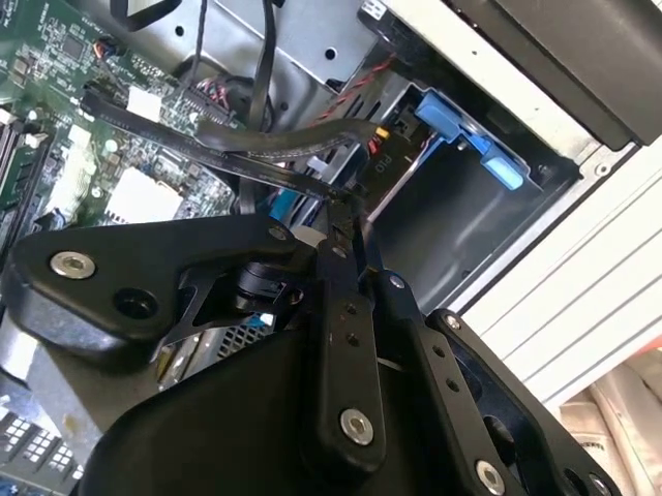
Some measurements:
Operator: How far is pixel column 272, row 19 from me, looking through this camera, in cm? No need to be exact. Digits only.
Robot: 18
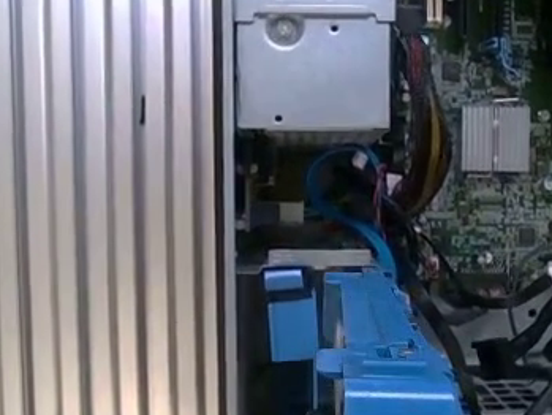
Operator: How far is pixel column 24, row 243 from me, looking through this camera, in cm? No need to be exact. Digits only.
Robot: 44
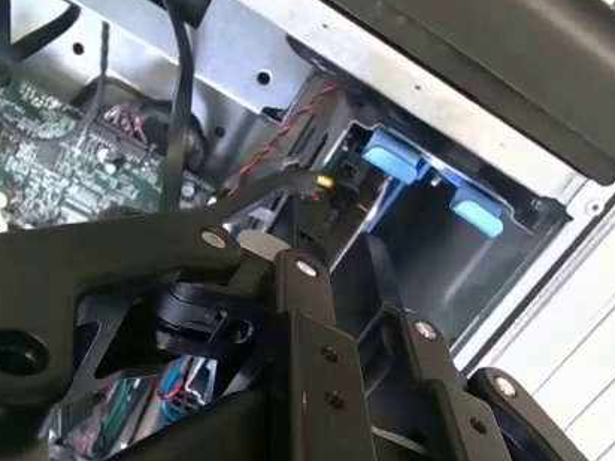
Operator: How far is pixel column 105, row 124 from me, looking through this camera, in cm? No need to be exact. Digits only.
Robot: 30
